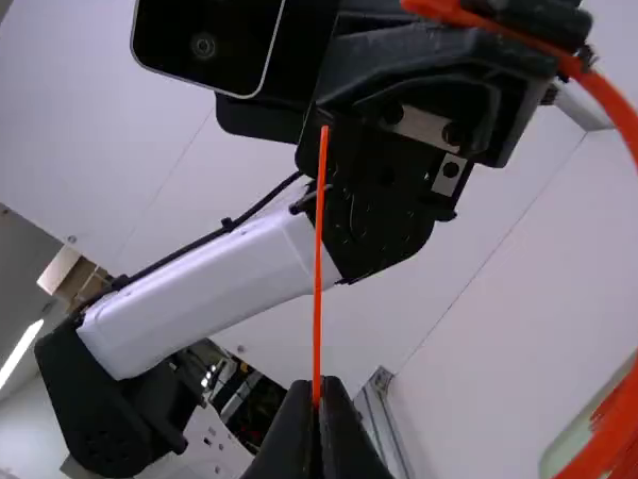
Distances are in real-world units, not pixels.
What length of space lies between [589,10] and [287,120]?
1.945 feet

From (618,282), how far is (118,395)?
576 millimetres

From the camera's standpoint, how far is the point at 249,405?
180.5 cm

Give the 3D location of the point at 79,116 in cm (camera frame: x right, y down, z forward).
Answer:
(-43.5, -22.3, 75.3)

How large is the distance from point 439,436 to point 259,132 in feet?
1.89

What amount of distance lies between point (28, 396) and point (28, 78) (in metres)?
5.47

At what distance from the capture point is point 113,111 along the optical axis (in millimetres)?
754

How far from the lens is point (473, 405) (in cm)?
61.0

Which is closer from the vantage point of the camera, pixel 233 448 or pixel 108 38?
pixel 233 448

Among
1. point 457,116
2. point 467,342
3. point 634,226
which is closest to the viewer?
point 457,116

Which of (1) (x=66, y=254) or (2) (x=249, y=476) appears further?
(1) (x=66, y=254)

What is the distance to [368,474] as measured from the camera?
5.6 cm

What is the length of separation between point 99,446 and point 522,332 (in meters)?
0.57

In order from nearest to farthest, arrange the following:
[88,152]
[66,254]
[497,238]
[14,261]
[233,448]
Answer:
[233,448] < [88,152] < [497,238] < [66,254] < [14,261]

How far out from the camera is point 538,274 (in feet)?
2.20

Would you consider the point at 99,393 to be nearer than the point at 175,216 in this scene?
Yes

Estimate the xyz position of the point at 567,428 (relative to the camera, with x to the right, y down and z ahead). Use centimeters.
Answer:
(27.7, 21.1, 45.7)

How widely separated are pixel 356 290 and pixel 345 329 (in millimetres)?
86

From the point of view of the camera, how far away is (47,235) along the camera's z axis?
338.2 cm

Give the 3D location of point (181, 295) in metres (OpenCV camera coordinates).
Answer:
(-0.090, 0.036, 0.270)

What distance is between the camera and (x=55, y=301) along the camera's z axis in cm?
439.8

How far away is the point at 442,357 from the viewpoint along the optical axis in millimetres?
753

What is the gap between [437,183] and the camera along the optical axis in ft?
0.54
